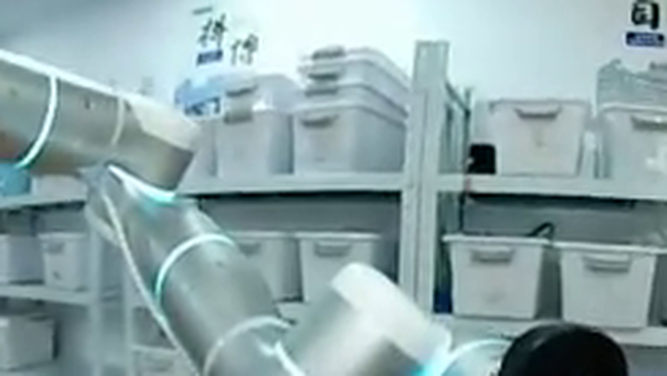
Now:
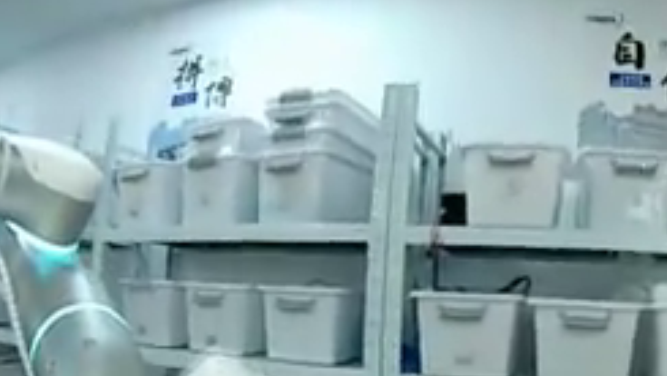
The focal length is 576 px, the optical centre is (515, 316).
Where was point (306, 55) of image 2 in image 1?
[328, 13]
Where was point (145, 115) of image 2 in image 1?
[170, 73]
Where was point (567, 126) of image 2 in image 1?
[586, 82]
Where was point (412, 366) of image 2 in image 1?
[444, 306]
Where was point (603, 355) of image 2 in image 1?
[623, 296]
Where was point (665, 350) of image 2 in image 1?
out of view
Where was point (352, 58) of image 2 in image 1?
[374, 16]
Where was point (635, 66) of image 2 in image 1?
[650, 26]
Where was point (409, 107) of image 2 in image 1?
[440, 64]
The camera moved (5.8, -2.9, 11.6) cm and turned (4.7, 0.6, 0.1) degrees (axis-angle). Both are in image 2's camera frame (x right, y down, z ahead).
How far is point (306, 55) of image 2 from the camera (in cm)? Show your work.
Same point in image 1: (328, 13)
Lens distortion: too large to triangulate
Estimated depth ~ 216.6 cm
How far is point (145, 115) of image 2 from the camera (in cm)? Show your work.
Same point in image 1: (170, 73)
Lens distortion: too large to triangulate
Estimated depth ~ 222.9 cm
